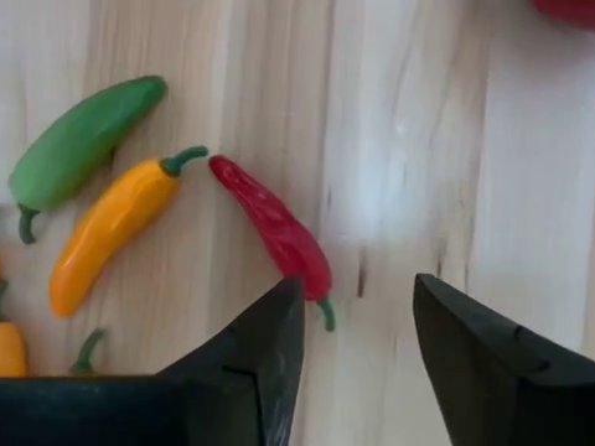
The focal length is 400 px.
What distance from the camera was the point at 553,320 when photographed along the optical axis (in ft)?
0.44

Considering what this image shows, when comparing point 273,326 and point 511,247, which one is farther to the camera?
point 511,247

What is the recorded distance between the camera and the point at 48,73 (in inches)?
5.12

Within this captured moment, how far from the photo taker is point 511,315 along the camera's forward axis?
0.442ft

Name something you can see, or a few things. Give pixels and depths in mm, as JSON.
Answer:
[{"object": "orange chilli", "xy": [115, 228], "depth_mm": 119}, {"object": "green chilli", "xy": [83, 136], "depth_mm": 119}, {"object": "red chilli", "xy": [273, 229], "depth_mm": 122}]

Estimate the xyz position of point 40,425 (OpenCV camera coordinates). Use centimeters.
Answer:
(-2.4, 1.9, 3.8)

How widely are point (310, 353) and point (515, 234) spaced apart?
3.18 inches

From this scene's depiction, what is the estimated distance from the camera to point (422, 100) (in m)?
0.13

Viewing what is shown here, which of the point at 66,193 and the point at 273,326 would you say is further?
the point at 66,193

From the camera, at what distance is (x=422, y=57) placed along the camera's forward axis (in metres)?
0.13

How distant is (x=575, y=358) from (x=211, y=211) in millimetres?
104

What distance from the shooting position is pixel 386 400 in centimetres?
13.4

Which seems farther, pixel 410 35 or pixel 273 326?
pixel 410 35

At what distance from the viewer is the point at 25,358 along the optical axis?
0.418ft

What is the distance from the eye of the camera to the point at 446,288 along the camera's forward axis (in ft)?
0.31

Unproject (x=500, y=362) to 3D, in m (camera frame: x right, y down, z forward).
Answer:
(0.032, 0.022, 0.061)

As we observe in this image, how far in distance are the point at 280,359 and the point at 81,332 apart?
8.8 centimetres

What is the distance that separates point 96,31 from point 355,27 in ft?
0.27
